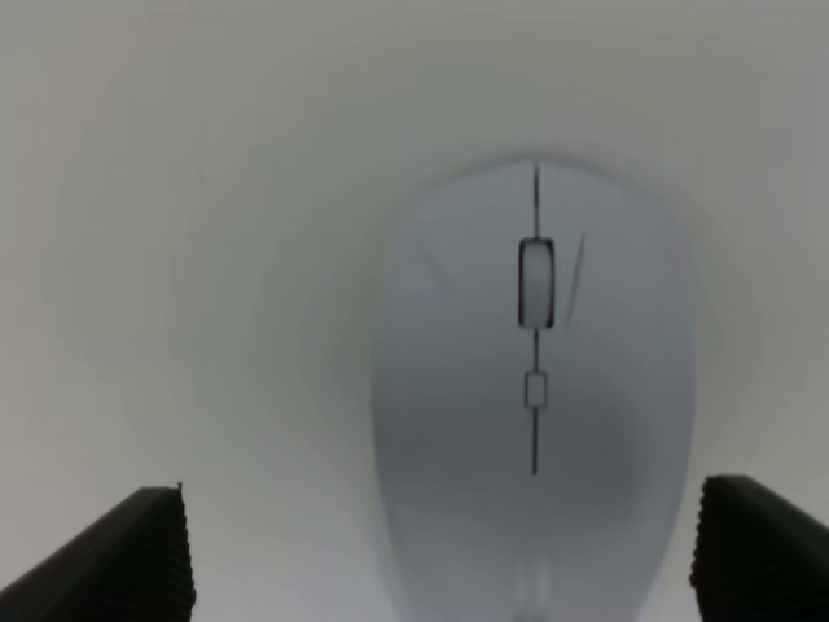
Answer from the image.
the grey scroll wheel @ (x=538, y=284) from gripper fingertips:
4.6 cm.
